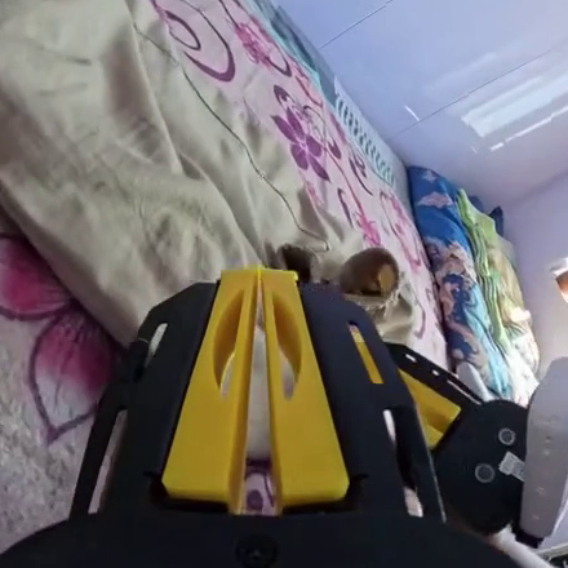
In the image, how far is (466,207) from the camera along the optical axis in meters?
1.430

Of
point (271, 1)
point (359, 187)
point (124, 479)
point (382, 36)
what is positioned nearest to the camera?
point (124, 479)

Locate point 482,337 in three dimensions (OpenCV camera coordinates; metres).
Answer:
(0.573, 0.157, 0.957)

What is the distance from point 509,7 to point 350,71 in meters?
0.767

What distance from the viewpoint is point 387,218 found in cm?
94.2

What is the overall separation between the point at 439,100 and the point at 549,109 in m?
0.593

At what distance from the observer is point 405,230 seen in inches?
42.32

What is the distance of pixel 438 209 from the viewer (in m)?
1.345

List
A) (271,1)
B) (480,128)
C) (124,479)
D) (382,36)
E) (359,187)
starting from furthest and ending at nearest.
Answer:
1. (480,128)
2. (382,36)
3. (271,1)
4. (359,187)
5. (124,479)

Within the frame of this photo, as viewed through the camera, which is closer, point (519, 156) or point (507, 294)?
point (507, 294)

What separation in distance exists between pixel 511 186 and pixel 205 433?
6.989 feet

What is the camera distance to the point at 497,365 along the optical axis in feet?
3.051

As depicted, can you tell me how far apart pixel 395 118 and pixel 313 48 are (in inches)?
20.64

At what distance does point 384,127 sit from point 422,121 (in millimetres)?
186

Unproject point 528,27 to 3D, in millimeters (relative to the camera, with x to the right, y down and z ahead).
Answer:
(1071, -1077, 1108)

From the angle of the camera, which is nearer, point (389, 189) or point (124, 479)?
point (124, 479)

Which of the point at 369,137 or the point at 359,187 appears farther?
the point at 369,137

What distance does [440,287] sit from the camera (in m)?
1.107

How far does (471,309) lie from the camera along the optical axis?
1.011 metres

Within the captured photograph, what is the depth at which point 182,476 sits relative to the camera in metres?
0.063

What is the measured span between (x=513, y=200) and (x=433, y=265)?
1.053 metres

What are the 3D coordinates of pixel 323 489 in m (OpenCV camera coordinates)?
(0.008, 0.039, 0.063)

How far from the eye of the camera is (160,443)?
68 mm
